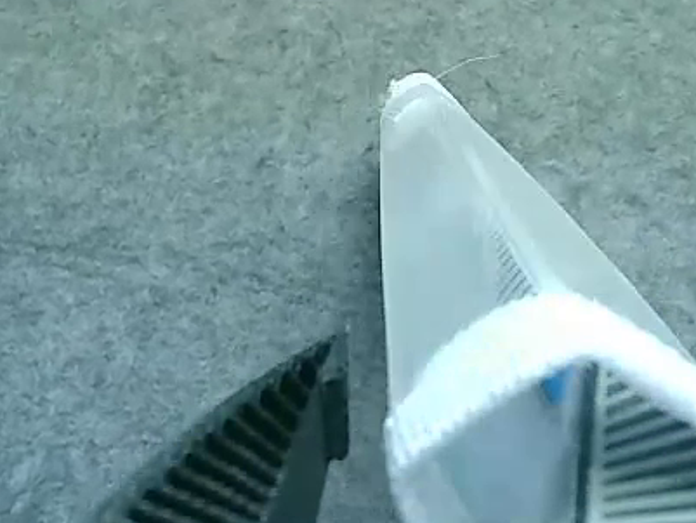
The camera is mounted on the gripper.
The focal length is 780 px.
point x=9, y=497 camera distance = 29.1 centimetres.
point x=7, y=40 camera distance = 34.2 centimetres.
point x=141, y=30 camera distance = 34.2 centimetres.
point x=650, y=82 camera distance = 33.2 centimetres.
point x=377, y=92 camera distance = 33.3 centimetres.
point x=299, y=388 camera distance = 12.5 centimetres.
